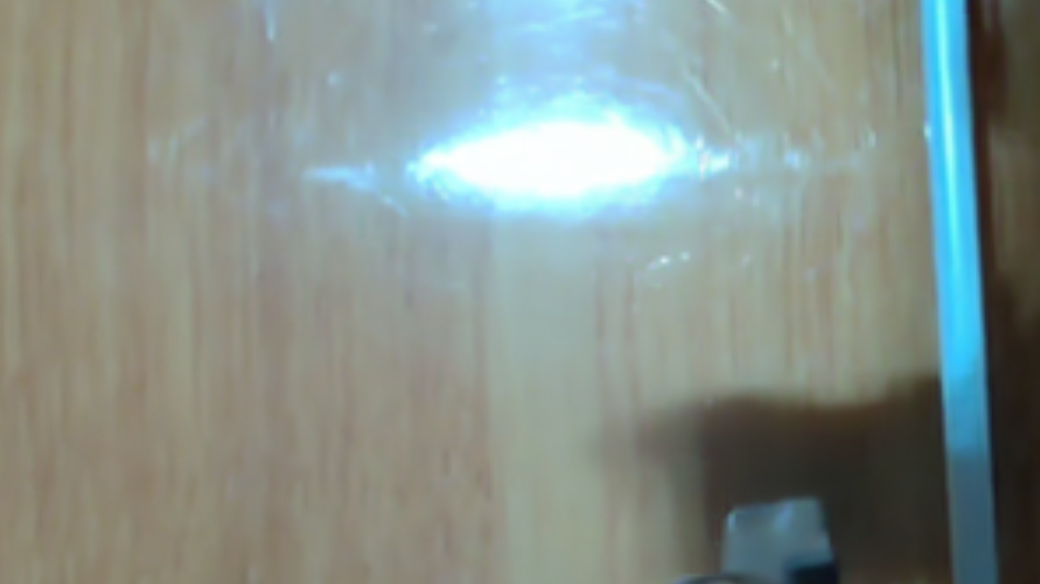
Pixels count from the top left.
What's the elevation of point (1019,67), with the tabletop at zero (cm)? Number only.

0.0

